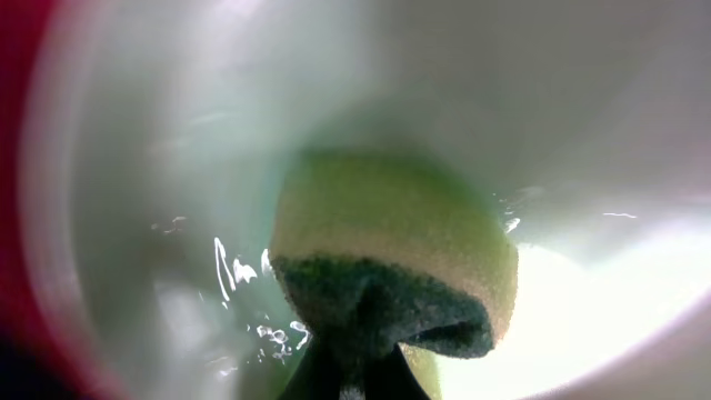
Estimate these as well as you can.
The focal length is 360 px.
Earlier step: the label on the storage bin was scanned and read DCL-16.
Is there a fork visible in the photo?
No, there is no fork visible.
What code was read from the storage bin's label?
DCL-16
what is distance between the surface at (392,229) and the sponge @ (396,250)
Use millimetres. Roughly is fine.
5
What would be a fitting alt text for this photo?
A gripper presses a yellow and dark green sponge against a wet, shiny white surface.
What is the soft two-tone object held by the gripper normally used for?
Scrubbing and cleaning dishes
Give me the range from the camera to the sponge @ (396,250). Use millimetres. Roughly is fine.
86
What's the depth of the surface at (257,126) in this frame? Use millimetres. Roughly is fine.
75
